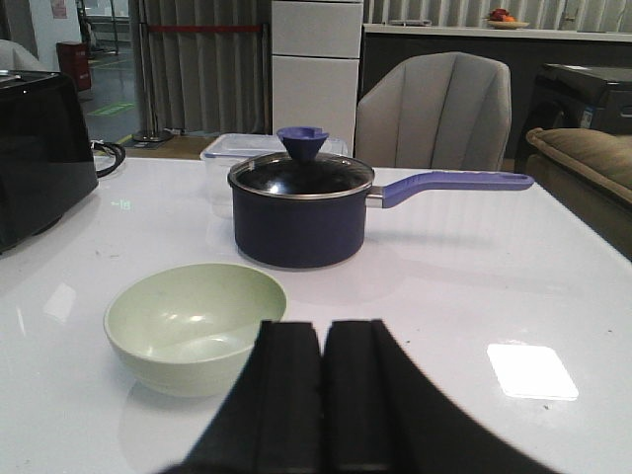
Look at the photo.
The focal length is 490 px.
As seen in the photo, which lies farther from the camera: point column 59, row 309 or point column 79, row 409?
Looks like point column 59, row 309.
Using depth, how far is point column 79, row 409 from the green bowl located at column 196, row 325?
Close to 12.3 centimetres.
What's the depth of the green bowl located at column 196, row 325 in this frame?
It's about 45.1 centimetres away.
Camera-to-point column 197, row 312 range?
45.8 centimetres, roughly.
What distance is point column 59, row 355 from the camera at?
Looks like 40.4 centimetres.
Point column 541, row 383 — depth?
Approximately 38.9 centimetres.
